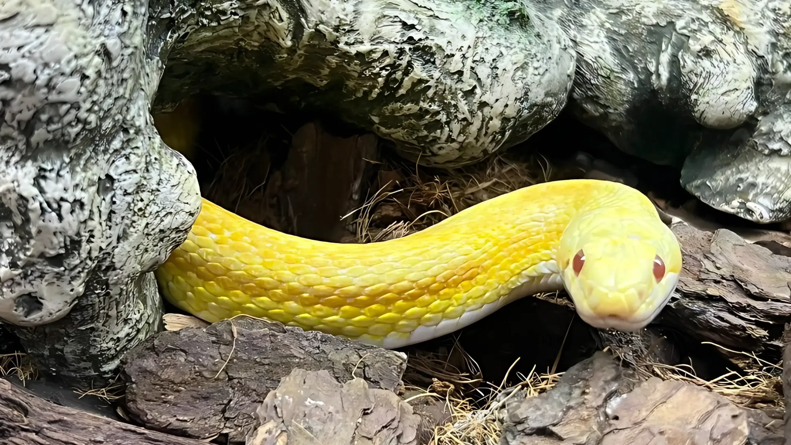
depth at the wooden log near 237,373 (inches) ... 7.9
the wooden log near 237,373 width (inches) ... 1.2
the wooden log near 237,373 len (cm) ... 7.3
